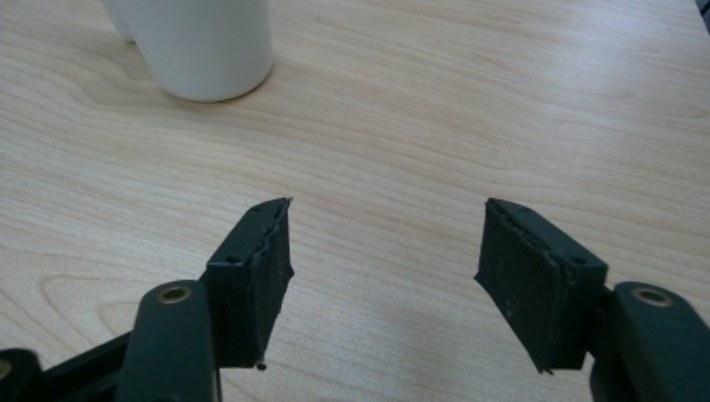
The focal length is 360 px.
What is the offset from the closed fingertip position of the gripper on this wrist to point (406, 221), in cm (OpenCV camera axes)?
(1.4, 0.0, 4.7)

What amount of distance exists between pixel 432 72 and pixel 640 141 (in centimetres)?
12.0

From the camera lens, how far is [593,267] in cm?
6.6

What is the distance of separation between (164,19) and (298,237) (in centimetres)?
11.4

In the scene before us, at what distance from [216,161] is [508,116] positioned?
0.518 ft

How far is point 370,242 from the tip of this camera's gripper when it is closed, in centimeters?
4.1

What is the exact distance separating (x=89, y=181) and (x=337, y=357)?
0.452 feet

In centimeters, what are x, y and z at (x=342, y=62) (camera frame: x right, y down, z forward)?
(-0.7, -8.7, 22.7)

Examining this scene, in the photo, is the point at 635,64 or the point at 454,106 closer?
the point at 454,106

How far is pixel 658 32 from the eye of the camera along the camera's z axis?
10.43 inches

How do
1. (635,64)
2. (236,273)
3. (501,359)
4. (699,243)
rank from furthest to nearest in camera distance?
1. (635,64)
2. (699,243)
3. (501,359)
4. (236,273)

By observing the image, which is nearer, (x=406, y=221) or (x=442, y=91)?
(x=406, y=221)

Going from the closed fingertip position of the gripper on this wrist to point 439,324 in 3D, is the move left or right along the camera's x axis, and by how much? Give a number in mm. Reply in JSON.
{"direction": "right", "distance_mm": 23}

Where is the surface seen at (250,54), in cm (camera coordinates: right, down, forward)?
(-5.4, -7.8, 19.1)

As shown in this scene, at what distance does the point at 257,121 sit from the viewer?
0.634 feet

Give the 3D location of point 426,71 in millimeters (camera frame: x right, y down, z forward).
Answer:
(45, -81, 225)

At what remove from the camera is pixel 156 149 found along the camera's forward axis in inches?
7.02

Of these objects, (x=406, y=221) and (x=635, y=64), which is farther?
(x=635, y=64)

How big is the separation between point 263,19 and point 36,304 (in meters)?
0.161

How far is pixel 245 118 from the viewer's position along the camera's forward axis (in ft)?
0.636

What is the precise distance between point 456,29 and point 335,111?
12.3 cm

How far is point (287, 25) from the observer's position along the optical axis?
25.0 centimetres

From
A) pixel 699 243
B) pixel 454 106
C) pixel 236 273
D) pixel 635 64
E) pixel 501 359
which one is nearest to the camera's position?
pixel 236 273

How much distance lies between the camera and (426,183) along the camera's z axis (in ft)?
0.565

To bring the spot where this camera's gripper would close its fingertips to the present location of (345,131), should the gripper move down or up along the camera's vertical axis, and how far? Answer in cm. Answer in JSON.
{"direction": "up", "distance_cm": 4.5}

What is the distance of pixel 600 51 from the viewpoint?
24.7 cm

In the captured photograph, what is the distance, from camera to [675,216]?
0.545 feet
